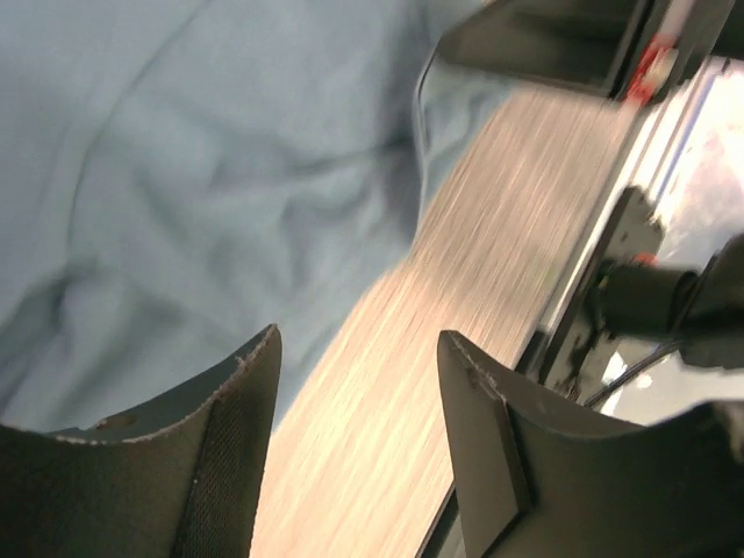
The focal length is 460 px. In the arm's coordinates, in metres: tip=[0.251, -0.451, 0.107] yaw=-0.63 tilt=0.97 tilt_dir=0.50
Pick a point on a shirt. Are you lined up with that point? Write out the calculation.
Shirt: pixel (198, 174)
Spot straight below the gripper: (274, 314)
Offset right in the picture ≈ -0.036 m
Offset up in the picture ≈ 0.061 m
Picture right, in the arm's axes = (cos(yaw), sin(yaw)) = (cos(-0.63), sin(-0.63)) = (0.808, -0.589)
Picture up, in the arm's axes = (-sin(yaw), cos(yaw)) = (0.589, 0.808)
Move = offset right × picture right + offset up × picture up = -0.036 × (0.808, -0.589) + 0.061 × (0.589, 0.808) = (0.007, 0.070) m
Goal = tip + move = (0.251, -0.451) + (0.007, 0.070) = (0.258, -0.381) m
Length of the move = √(0.007² + 0.070²) = 0.070 m
Lined up (within 0.02 m)? 0.070 ≥ 0.02, so no
